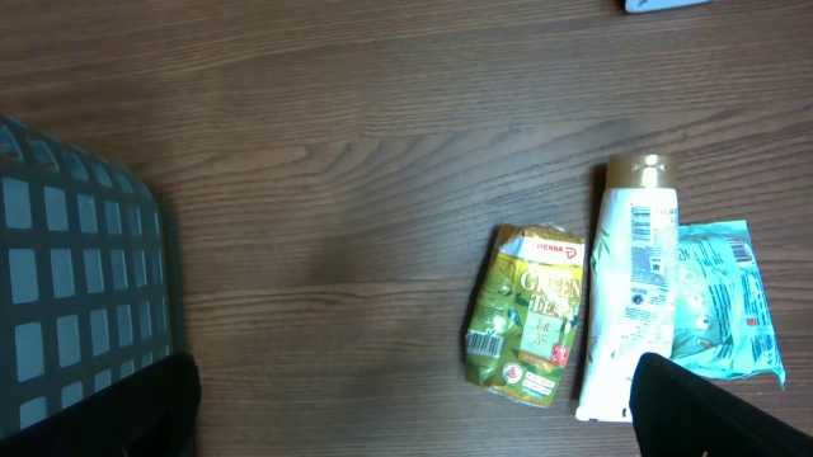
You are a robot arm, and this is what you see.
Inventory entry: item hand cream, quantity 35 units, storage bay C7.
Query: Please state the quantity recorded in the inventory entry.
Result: 35 units
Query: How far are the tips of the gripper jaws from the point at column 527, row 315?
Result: 235 millimeters
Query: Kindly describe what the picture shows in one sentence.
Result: A green tea drink carton, a white tube with a gold-coloured cap and a light blue packet lie on a dark wooden surface, with part of a dark lattice basket at the left and two black gripper fingers at the lower edge.
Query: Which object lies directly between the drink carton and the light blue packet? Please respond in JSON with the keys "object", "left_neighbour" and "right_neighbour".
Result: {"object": "white tube", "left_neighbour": "drink carton", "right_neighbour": "light blue packet"}
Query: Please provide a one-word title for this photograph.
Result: Tabletop
